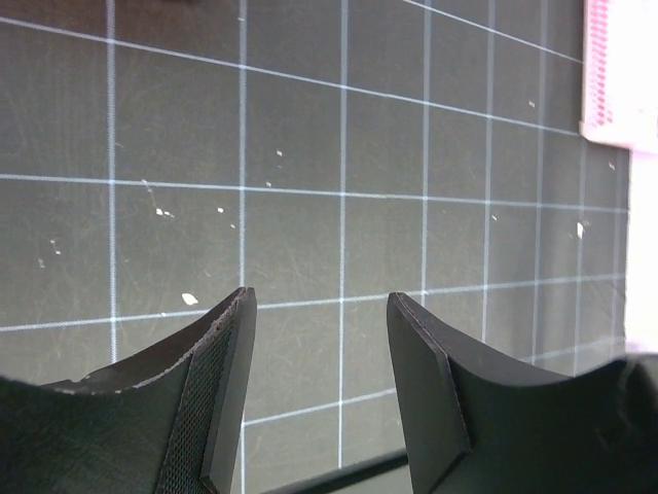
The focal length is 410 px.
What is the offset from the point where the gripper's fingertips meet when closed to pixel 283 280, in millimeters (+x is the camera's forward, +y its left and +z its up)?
(235, 41, -11)

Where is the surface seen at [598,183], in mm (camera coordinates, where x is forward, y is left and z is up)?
(633, -426, 104)

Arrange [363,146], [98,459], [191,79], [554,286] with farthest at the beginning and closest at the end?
[554,286] → [363,146] → [191,79] → [98,459]

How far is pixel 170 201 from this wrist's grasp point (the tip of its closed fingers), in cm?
23.2

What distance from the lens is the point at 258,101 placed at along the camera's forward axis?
0.366m

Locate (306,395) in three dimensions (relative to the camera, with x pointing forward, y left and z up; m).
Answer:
(0.401, 0.023, -0.146)

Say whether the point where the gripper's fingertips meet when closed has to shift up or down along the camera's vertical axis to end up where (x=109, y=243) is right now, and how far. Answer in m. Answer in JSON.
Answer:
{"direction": "up", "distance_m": 0.023}

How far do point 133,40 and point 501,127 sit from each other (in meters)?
0.429

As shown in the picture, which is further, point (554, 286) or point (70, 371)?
point (554, 286)

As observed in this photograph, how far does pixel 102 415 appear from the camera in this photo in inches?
1.90

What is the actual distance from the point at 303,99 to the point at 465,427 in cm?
36.6

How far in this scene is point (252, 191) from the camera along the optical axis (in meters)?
0.367

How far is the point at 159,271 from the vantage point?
0.332 m

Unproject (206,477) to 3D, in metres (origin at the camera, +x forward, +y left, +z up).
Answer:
(0.088, 0.027, -0.050)

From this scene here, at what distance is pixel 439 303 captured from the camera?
0.481m

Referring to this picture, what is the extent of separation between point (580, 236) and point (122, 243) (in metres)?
0.624

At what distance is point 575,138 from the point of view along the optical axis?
0.598 m

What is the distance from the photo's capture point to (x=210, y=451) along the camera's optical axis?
92 mm

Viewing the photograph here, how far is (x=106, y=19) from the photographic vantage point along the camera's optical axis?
30.6 centimetres

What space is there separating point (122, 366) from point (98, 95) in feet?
0.978

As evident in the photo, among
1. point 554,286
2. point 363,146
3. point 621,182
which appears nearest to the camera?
point 363,146

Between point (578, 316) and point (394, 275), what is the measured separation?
0.368 m

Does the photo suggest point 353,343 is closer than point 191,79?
No

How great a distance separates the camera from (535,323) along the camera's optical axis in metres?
0.571

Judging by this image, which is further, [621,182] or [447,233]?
[621,182]

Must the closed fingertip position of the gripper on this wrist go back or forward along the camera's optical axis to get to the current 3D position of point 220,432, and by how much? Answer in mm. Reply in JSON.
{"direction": "back", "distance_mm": 49}

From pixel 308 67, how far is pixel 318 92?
0.080 ft
